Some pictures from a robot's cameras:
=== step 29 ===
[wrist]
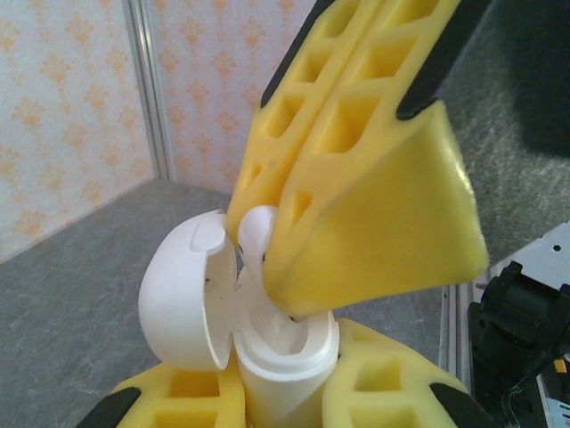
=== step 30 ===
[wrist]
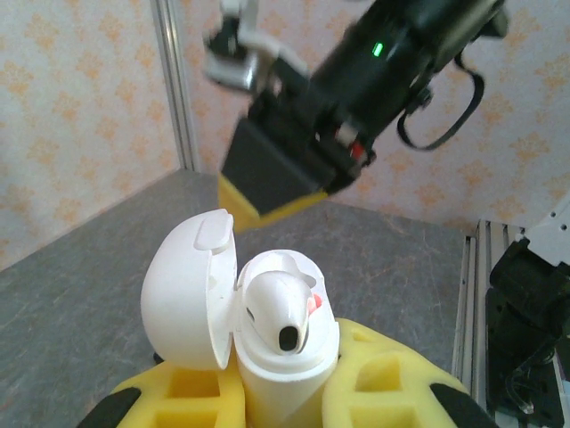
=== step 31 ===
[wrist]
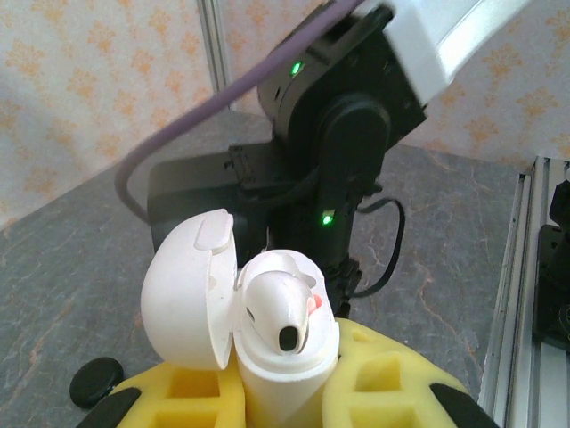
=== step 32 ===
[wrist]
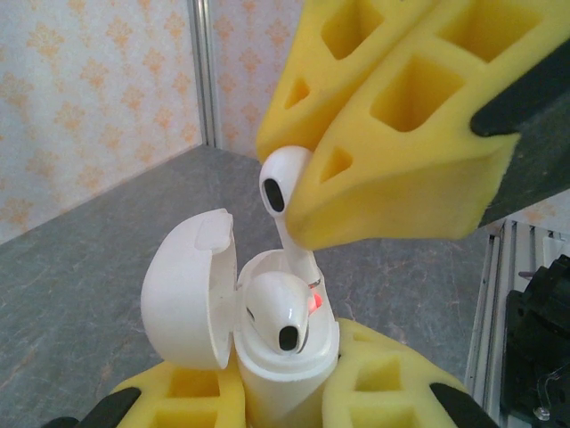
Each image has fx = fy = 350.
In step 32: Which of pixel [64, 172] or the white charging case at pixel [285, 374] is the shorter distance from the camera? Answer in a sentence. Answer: The white charging case at pixel [285, 374] is closest.
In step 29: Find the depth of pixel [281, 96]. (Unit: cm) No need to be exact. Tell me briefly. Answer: Estimated at 8 cm.
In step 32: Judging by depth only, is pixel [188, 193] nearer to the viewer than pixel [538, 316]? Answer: nope
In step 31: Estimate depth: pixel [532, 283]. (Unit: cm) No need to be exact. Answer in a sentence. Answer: Pixel [532, 283] sits about 42 cm away.
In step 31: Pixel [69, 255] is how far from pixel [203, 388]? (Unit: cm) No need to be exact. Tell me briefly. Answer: Best guess: 53 cm.
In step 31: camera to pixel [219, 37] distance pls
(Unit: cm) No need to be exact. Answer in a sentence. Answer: It's 84 cm away.
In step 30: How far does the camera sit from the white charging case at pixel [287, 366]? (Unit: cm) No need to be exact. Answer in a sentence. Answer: The white charging case at pixel [287, 366] sits about 6 cm away.
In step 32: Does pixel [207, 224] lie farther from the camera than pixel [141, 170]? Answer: nope
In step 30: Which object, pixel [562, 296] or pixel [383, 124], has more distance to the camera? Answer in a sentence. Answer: Pixel [562, 296] is more distant.
